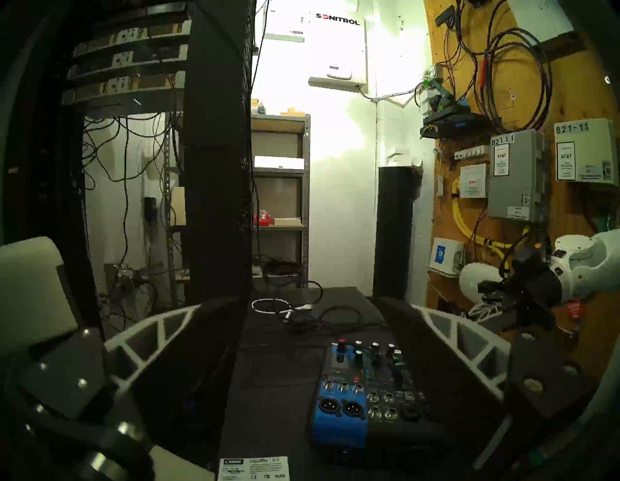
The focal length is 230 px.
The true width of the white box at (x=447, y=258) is 197 millimeters.
